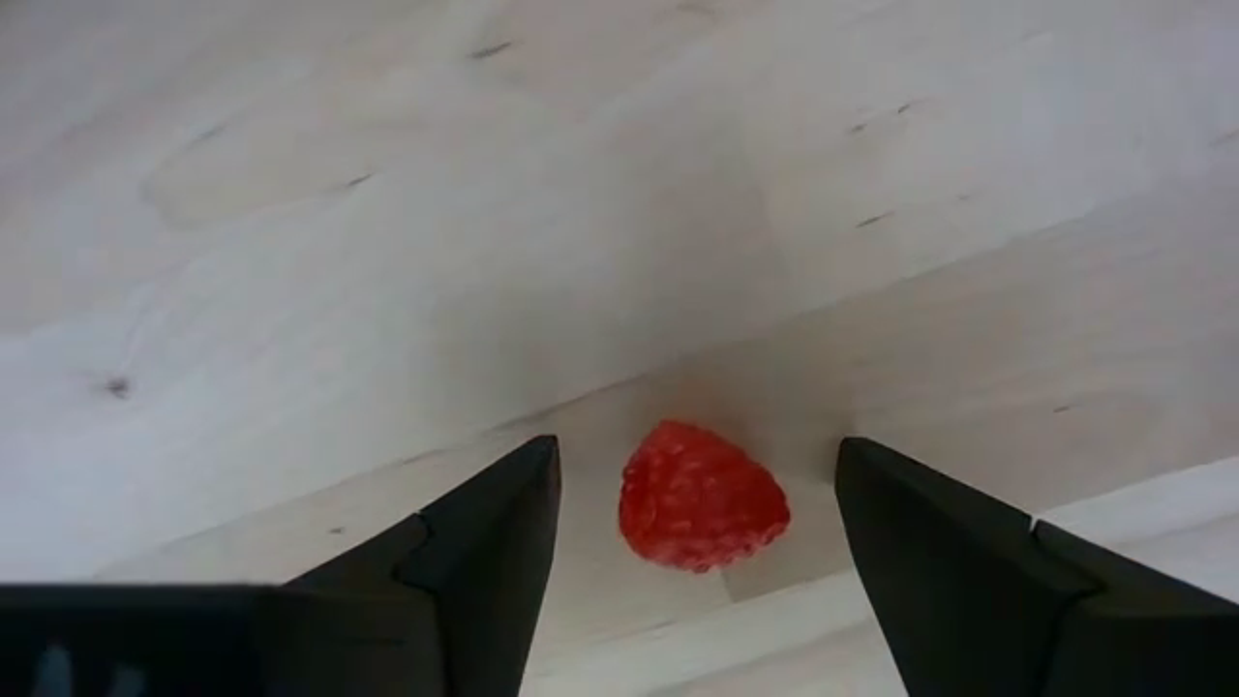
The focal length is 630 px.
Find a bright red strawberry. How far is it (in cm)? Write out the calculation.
Location: (701, 496)
Endpoints: (629, 461), (760, 548)
Size in pixels = √((760 − 629)² + (548 − 461)²) = 157 px
Real size ≈ 2.6 cm
Distance from the camera = focal length × real size ÷ size in pixels = 630 × 2.6 ÷ 157 = 10.4 cm
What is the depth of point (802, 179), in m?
0.100
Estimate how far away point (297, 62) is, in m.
0.099
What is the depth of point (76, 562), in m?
0.123
